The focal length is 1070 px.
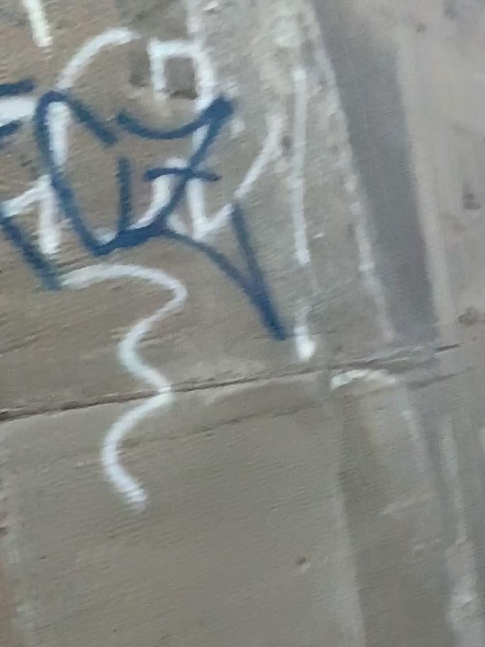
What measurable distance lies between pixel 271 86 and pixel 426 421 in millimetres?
870

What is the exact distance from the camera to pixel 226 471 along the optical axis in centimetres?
179

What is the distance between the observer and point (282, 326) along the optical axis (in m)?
1.99

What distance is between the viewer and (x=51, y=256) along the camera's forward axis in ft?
4.98

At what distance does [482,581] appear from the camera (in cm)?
254

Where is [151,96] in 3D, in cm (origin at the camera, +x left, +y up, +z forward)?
(15, 38, 182)

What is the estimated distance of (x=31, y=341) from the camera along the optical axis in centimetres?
147

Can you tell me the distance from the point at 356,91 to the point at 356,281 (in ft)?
1.52

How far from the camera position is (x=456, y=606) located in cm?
248

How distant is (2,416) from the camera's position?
1399 millimetres

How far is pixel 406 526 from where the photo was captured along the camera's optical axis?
226 centimetres

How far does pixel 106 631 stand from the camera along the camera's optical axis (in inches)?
59.1

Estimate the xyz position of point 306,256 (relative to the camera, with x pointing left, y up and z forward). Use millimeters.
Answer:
(-127, 132, 2110)

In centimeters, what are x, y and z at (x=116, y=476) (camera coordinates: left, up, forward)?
(18, -22, 155)
